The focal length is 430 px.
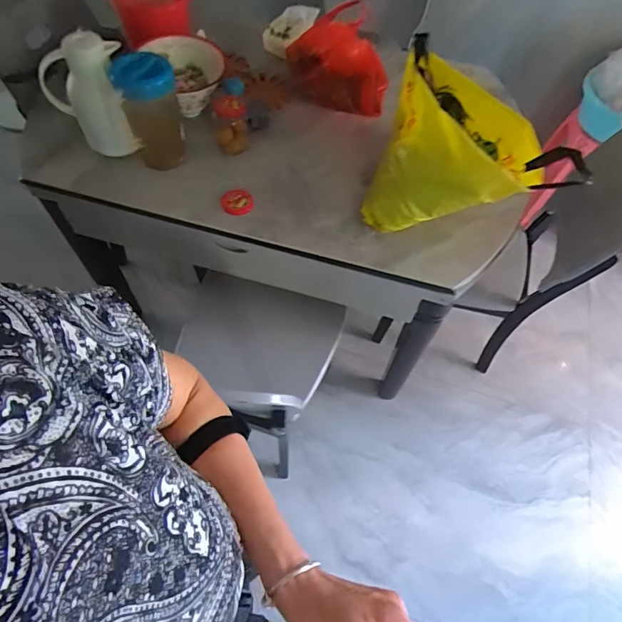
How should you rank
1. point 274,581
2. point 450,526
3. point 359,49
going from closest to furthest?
point 274,581, point 359,49, point 450,526

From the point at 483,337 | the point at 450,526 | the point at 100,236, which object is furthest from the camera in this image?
the point at 483,337

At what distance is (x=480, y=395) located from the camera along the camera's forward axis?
1578 millimetres

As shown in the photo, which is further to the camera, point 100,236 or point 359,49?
point 100,236

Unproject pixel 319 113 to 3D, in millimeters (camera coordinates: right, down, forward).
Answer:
(25, -549, 1209)

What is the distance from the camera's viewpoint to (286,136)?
127.7cm

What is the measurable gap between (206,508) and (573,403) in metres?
1.637

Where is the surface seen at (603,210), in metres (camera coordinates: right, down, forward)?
(0.872, -0.299, 1.293)

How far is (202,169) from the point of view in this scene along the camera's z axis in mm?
1117

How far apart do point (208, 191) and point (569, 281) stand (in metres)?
0.957

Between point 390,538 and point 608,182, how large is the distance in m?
1.226

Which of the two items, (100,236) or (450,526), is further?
(450,526)

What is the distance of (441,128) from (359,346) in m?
0.984

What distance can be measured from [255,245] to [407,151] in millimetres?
379

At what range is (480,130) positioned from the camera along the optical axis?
97.1cm

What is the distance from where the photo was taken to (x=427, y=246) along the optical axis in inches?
37.96

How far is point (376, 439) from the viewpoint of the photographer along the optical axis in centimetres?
146.4

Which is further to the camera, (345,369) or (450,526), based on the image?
(345,369)

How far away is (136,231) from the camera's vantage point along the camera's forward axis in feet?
3.565

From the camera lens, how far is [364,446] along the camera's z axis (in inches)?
57.28

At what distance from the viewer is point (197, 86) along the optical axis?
105.2cm

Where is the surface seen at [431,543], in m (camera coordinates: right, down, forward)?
(0.368, 0.710, 1.328)

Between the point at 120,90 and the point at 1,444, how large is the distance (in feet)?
3.041
